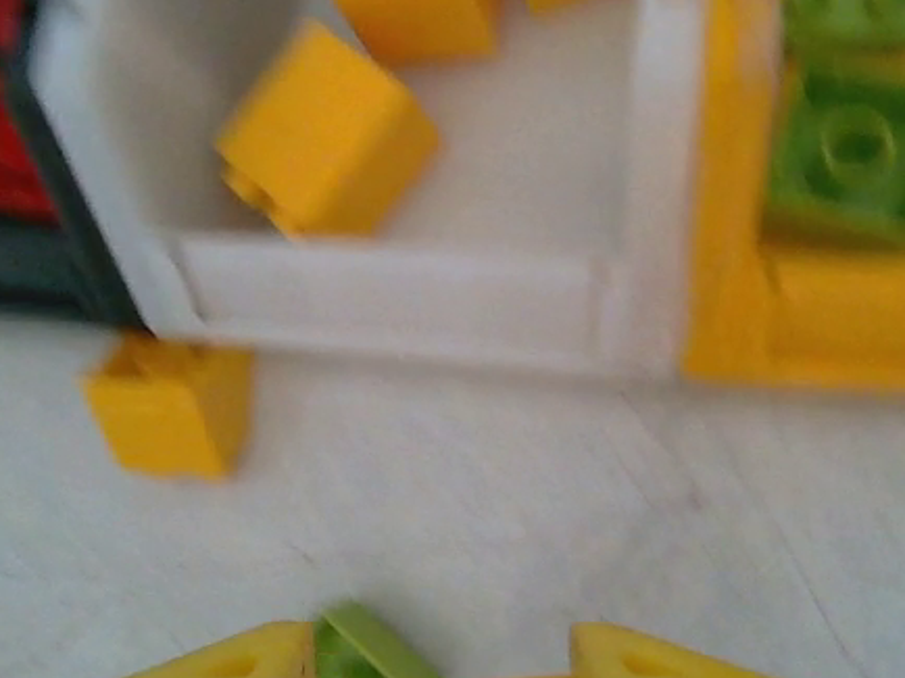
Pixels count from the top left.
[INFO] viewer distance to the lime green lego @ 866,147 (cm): 16.6
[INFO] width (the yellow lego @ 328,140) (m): 0.043
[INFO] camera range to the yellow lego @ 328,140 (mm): 186
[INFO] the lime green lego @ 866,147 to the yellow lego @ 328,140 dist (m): 0.114
